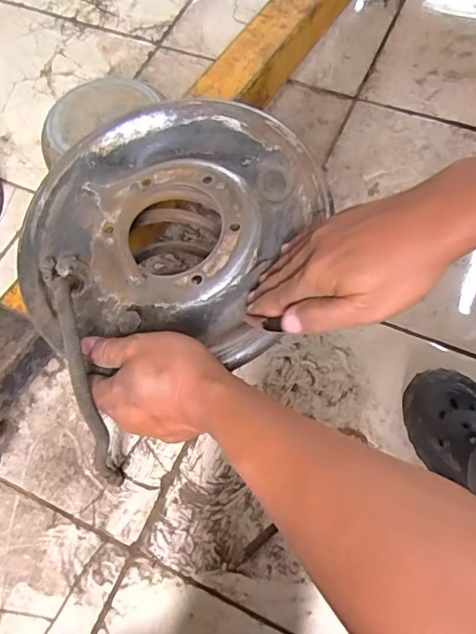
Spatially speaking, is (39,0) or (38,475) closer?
(38,475)

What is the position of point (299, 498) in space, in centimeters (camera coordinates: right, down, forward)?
(3.0, 8.9, 24.4)

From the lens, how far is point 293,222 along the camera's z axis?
0.417 meters

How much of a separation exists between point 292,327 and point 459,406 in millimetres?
358

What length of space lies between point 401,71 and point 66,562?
95.3 centimetres

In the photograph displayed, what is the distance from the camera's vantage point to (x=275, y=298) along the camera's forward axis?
35.5 cm

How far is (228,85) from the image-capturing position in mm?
671

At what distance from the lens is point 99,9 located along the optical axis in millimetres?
992

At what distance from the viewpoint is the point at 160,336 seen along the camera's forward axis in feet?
1.144

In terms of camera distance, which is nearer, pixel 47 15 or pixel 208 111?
pixel 208 111

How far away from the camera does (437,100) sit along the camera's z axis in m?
0.869

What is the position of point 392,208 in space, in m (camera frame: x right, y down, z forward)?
(0.091, -0.065, 0.293)

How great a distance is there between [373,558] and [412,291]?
15.2cm

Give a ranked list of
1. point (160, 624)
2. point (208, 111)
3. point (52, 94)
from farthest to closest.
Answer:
point (52, 94) > point (160, 624) > point (208, 111)

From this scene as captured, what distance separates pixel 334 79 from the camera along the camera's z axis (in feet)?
2.942

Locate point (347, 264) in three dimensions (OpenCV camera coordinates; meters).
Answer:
(0.066, -0.032, 0.296)

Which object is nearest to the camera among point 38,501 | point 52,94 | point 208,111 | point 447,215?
point 447,215

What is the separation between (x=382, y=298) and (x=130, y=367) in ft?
0.562

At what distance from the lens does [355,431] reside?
2.096 feet

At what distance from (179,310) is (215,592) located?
14.37 inches

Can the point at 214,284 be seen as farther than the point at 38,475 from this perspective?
No

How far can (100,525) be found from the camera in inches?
23.80

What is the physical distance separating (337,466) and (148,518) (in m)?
0.431
